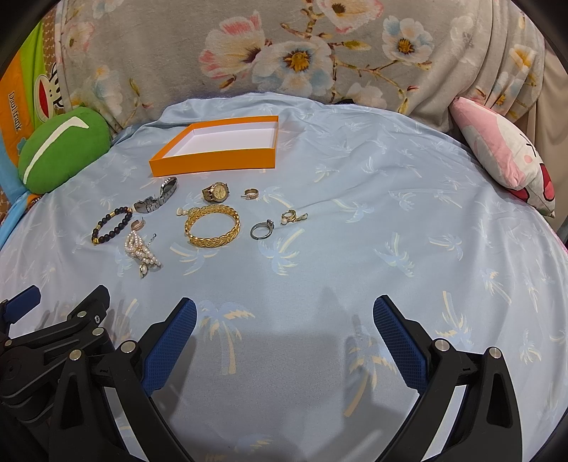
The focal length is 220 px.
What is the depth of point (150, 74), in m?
0.402
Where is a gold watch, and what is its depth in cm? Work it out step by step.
Location: (217, 191)
Opposite edges: (203, 196), (228, 189)
Size in pixels = sqrt((228 - 203)^2 + (196 - 189)^2) = 26 px
True size ≈ 3.0 cm
Depth = focal length * true size / size in pixels = 220 * 3.0 / 26 = 25.4 cm
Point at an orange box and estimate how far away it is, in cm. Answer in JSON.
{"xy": [243, 141], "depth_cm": 39.8}
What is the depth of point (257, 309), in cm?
15.2
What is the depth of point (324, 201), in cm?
24.8
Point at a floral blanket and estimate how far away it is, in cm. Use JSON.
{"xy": [308, 58], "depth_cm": 43.0}
